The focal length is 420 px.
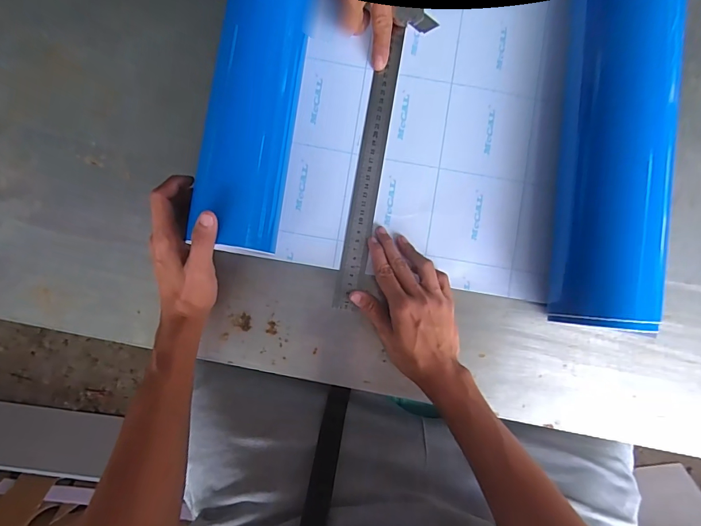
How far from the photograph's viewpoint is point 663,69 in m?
0.410

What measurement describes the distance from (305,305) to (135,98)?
0.287 metres

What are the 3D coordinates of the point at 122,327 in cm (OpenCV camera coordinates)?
(-24.7, 6.9, 45.0)

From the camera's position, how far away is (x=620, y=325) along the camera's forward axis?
1.340 ft

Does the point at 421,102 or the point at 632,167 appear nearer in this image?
the point at 632,167

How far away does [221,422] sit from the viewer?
1.445 feet

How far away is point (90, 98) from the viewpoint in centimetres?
44.6

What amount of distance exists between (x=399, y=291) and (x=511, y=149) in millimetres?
216

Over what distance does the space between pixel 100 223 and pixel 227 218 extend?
161 millimetres

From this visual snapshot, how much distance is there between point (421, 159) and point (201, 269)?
0.265 m

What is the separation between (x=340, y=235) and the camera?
0.462 metres

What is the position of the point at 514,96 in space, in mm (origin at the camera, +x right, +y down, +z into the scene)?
(190, -193, 481)

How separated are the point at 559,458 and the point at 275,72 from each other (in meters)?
0.514

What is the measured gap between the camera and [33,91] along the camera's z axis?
44.5 centimetres

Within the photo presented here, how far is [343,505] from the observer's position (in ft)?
1.266

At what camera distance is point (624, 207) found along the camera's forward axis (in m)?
0.417

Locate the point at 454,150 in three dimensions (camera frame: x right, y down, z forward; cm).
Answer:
(11.8, -12.8, 47.2)

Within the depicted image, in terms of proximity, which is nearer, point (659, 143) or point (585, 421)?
point (659, 143)

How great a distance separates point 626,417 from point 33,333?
4.535 ft

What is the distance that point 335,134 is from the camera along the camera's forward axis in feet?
1.535
